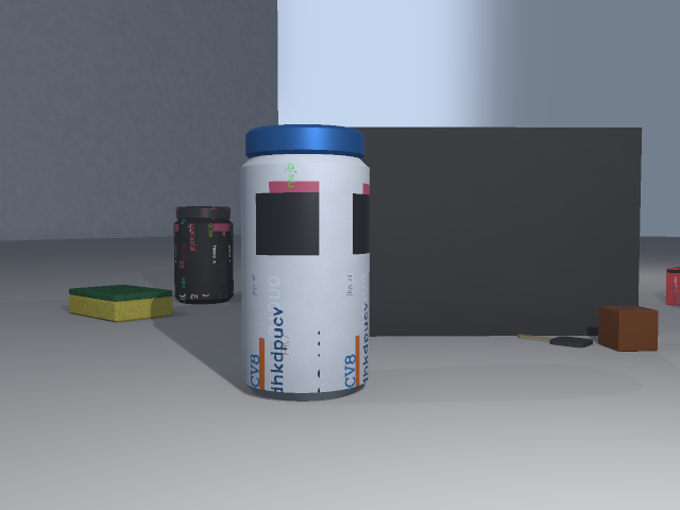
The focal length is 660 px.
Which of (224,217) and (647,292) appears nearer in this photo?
(224,217)

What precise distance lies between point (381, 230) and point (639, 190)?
213mm

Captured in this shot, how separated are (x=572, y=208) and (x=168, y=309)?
38.8 cm

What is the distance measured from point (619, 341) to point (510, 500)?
0.291 metres

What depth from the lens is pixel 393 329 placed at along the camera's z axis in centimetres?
53.7

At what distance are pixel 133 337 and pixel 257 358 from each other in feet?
0.751

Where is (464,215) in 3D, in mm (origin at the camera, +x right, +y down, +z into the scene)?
(101, -32, 534)

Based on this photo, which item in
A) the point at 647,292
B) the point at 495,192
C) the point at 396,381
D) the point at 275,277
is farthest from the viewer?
the point at 647,292

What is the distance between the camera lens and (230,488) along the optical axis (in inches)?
9.01

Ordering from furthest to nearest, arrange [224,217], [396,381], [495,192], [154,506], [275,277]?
1. [224,217]
2. [495,192]
3. [396,381]
4. [275,277]
5. [154,506]

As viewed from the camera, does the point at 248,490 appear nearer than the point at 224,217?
Yes

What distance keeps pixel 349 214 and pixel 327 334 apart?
6.3 cm

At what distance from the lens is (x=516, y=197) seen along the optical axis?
53.4 cm

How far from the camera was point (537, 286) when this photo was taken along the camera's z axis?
0.538m

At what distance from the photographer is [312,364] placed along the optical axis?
334 mm

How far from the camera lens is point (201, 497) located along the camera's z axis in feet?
0.725

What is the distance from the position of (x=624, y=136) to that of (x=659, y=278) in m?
0.650

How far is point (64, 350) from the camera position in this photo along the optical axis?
1.575ft

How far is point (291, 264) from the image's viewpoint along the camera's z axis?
0.332 meters

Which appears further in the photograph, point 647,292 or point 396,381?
point 647,292

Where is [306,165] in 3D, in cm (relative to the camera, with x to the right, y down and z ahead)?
(-1.7, -4.5, 32.9)

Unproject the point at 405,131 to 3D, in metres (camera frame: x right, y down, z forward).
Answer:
(0.053, -0.100, 0.529)

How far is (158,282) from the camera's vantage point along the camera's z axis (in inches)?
41.02
